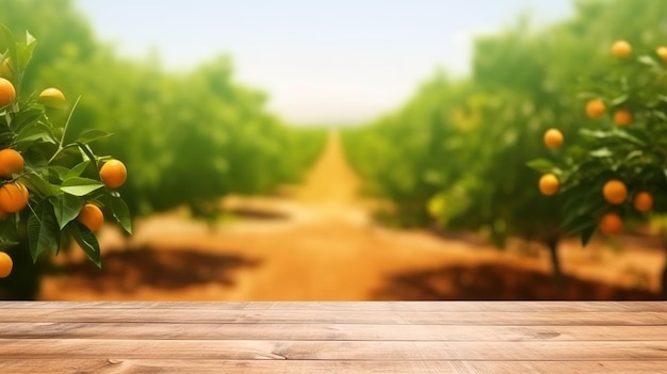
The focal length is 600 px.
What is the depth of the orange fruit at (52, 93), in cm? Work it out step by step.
Endpoints: (39, 94), (65, 97)
Physical size ≈ 4.9 cm
Size in pixels = √((65 - 39)² + (97 - 94)²) = 26 px
Distance from the camera = focal length · physical size / size in pixels = 600 · 4.9 / 26 = 113.1 cm
